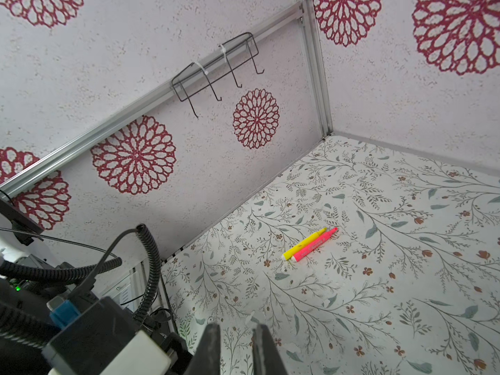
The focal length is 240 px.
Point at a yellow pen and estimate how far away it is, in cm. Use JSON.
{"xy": [315, 235], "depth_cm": 53.6}
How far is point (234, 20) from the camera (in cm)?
60.4
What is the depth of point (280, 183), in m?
0.743
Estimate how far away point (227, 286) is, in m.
0.553
